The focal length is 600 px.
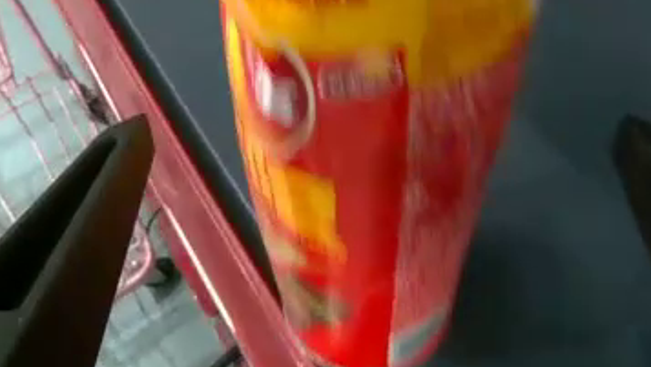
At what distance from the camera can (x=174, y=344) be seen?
1219mm

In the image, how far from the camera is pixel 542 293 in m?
0.239

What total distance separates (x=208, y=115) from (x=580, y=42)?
19.8cm

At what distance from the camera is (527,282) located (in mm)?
241

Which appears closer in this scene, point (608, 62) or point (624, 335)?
point (624, 335)

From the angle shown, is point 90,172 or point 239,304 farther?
point 239,304

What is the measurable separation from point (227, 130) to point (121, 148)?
0.586 feet

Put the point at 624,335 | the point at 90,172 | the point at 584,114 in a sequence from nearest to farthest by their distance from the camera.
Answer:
the point at 90,172, the point at 624,335, the point at 584,114

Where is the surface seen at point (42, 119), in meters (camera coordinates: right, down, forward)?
(-0.718, -0.163, 1.530)

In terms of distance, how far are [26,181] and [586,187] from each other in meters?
1.443

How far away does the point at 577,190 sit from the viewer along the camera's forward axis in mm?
263

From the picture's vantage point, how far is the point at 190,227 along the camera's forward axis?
0.271 metres

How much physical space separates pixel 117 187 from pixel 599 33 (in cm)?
29.2

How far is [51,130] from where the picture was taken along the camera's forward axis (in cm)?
150.7

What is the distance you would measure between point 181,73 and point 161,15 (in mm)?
50

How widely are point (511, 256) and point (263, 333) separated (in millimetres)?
106

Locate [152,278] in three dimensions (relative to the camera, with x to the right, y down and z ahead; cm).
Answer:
(-35.7, 19.6, 125.6)

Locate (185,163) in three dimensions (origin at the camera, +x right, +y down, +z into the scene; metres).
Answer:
(-0.066, -0.010, 0.285)

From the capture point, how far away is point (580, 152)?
10.79 inches

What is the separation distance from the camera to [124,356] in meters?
1.227

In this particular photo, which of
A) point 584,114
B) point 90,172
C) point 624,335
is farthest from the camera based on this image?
point 584,114

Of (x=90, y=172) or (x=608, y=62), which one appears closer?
(x=90, y=172)

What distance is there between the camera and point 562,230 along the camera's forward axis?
25.3 centimetres
